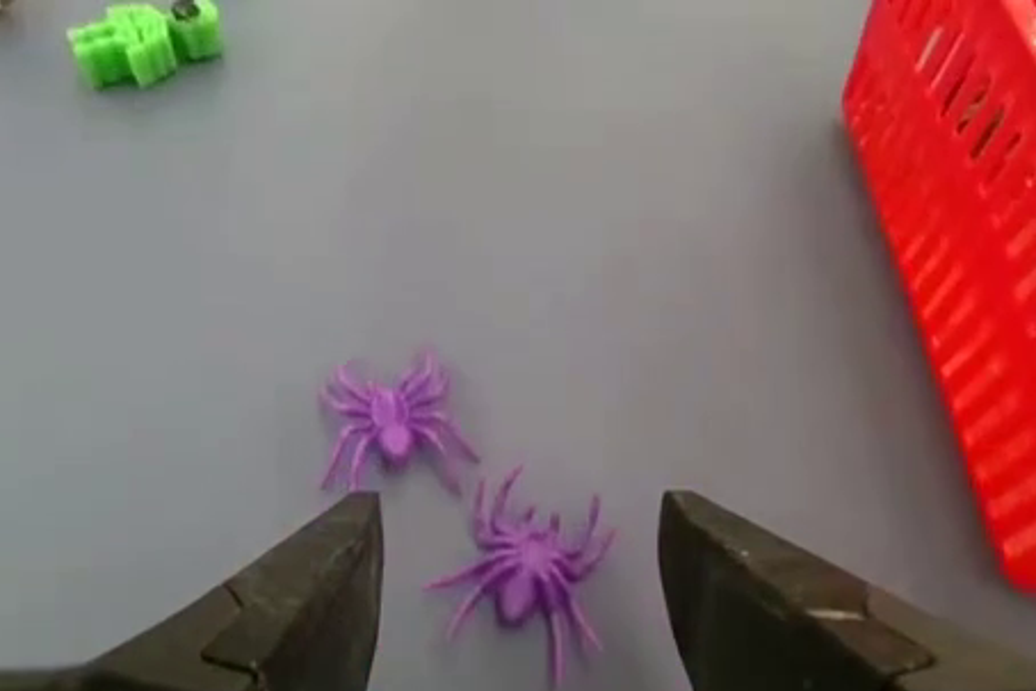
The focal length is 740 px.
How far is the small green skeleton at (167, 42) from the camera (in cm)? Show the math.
True size ≈ 3.4 cm
Opposite edges: (72, 48), (220, 40)
Apparent size = √((220 − 72)² + (48 − 40)²) = 148 px
Depth = focal length × true size ÷ apparent size = 740 × 3.4 ÷ 148 = 17.0 cm
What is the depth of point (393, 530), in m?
0.128
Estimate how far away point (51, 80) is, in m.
0.177
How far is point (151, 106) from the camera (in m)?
0.174
